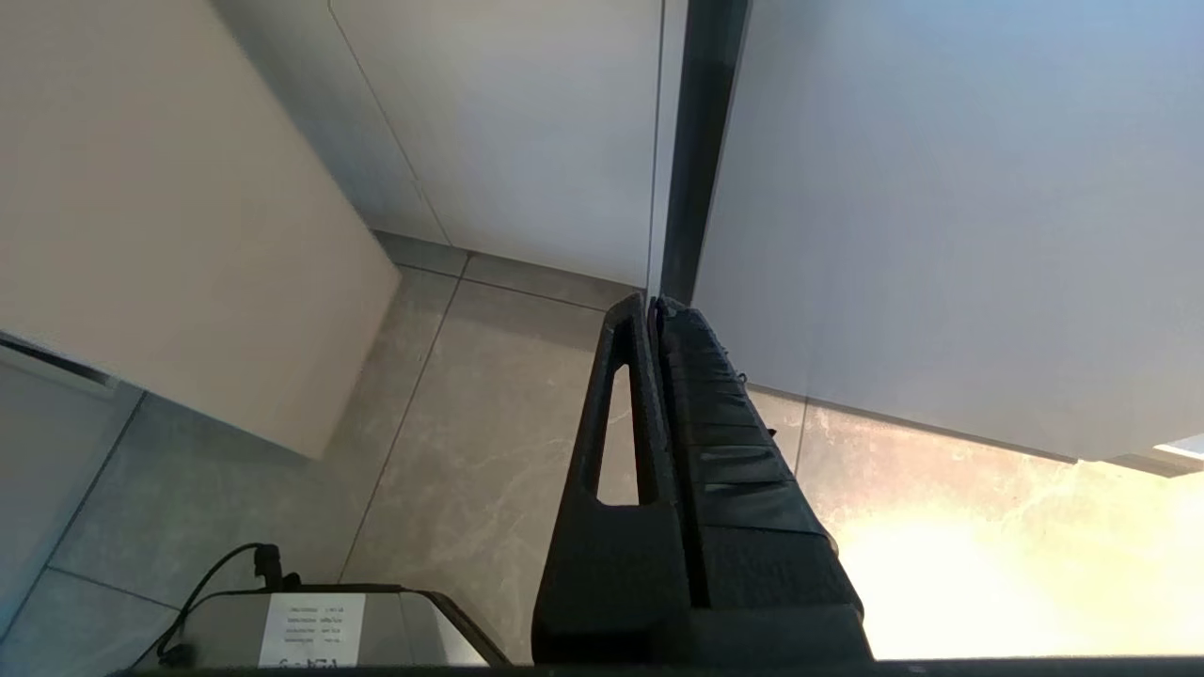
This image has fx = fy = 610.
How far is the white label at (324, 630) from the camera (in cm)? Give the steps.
Real span ≈ 9.5 cm
Edge pixels: (264, 630), (360, 630)
Span in the image = 360 - 264 = 96 px
Depth = focal length * real span / span in the image = 610 * 9.5 / 96 = 60.4 cm
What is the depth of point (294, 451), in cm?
87.6
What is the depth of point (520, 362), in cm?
94.5
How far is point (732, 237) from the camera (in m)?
0.586
